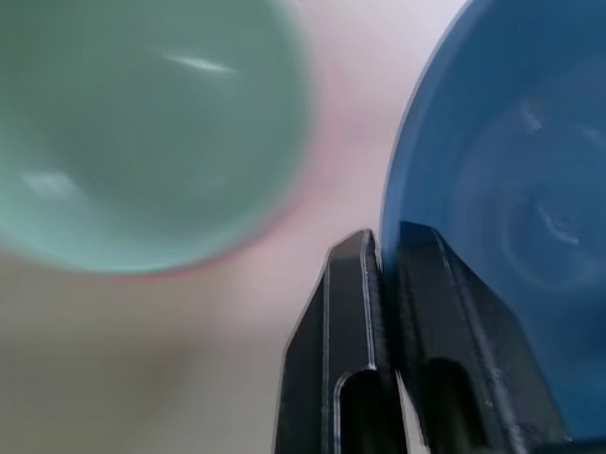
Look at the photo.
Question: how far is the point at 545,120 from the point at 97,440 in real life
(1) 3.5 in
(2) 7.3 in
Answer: 2

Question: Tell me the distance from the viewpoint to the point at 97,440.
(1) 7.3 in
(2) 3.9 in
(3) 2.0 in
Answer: 1

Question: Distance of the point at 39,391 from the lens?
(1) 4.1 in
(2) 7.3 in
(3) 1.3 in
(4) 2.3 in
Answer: 2

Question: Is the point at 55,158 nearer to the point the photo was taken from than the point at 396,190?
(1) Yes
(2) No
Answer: 2

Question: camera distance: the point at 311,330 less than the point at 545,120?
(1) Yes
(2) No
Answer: 1

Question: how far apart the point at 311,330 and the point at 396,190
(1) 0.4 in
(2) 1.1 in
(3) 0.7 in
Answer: 2

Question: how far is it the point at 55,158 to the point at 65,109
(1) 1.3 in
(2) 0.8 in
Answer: 2

